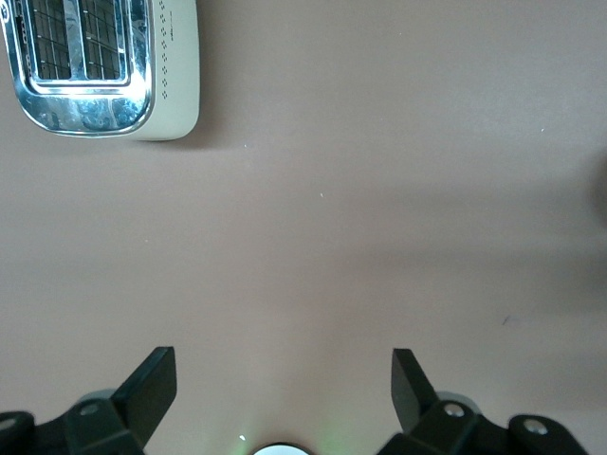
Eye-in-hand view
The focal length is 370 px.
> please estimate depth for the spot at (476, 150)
Approximately 55.7 centimeters
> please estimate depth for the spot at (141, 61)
Approximately 38.4 centimeters
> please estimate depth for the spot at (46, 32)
Approximately 40.0 centimeters
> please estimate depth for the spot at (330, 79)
Approximately 54.4 centimeters
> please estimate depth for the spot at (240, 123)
Approximately 56.2 centimeters
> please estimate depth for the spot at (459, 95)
Approximately 54.2 centimeters
